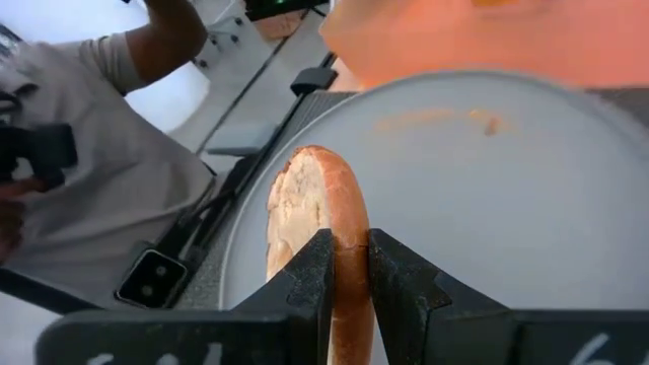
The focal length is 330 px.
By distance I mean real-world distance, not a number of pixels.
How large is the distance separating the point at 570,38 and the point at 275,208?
204 millimetres

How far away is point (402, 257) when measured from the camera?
81mm

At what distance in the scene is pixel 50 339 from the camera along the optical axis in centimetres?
3.3

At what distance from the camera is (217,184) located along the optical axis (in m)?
0.359

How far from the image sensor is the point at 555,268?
16.0cm

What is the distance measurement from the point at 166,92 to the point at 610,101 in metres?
2.696

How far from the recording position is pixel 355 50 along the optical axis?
29.1cm

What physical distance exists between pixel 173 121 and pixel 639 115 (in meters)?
2.736

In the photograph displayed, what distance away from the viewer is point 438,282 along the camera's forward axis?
6.8cm

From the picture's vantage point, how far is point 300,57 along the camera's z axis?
2260 mm

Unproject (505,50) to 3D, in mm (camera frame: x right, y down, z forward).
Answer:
(127, -93, 224)

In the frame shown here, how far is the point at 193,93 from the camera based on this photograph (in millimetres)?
2570

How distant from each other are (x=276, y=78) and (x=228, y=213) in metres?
2.094

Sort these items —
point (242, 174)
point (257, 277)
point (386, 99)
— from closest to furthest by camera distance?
point (257, 277) → point (386, 99) → point (242, 174)

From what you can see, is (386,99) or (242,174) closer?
(386,99)

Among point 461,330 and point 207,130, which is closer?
point 461,330

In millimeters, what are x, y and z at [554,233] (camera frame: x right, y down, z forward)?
(121, 25, 168)

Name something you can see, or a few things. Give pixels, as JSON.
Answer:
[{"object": "white shirt", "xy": [101, 152]}]
